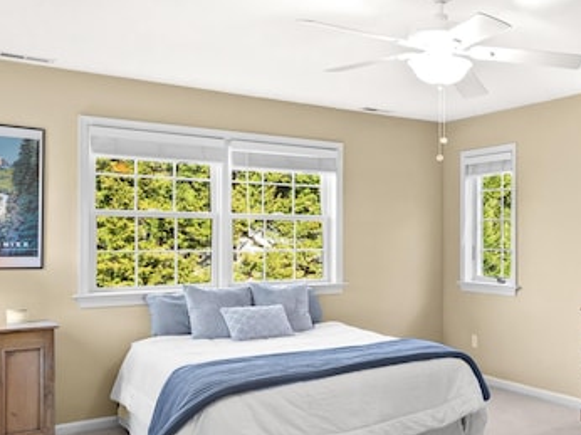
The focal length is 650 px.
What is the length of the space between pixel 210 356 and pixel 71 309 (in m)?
1.28

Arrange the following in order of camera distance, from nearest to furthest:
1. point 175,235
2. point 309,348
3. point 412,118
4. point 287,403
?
point 287,403 → point 309,348 → point 175,235 → point 412,118

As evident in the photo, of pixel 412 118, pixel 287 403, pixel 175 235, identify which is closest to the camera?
pixel 287 403

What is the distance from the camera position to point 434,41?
2.97 m

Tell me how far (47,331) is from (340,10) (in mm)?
2659

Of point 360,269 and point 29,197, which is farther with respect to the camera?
point 360,269

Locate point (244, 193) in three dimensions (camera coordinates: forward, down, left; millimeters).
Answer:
(5657, -199, 382)

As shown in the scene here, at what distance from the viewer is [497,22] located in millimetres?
2665

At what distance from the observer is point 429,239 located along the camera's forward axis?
21.3 ft

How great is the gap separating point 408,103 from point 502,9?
2360 millimetres

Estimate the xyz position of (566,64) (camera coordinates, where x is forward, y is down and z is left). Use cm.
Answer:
(308, -75, -136)

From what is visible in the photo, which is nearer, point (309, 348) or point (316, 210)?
point (309, 348)

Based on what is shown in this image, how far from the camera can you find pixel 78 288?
4.83m

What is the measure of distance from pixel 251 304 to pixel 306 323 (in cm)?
47

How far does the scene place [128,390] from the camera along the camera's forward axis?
4.51 meters

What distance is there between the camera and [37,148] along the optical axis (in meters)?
4.74

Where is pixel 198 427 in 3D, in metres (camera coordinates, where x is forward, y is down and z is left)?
(3.30, 1.05, 0.45)

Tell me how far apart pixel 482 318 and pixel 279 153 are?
247 centimetres

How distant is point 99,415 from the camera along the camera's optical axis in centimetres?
487

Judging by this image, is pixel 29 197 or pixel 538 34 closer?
pixel 538 34

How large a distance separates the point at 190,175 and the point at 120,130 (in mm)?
657

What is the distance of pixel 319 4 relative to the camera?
3.33 metres

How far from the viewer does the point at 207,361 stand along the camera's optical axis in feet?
12.8
